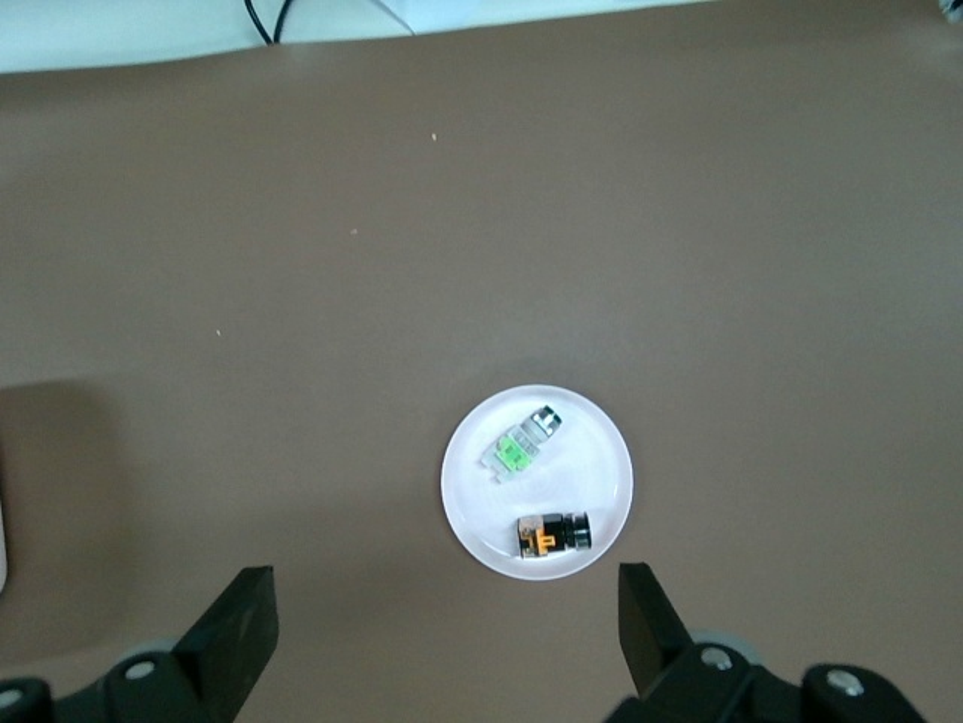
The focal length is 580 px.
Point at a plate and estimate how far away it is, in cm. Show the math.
Location: (580, 473)
Endpoints: (537, 386), (537, 579)
Size in pixels = 579 - 386 = 193 px
True size ≈ 18.4 cm
Distance = focal length × true size / size in pixels = 580 × 18.4 / 193 = 55.3 cm
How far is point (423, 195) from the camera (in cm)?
59.2
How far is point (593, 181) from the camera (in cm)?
60.1
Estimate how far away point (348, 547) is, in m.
0.56
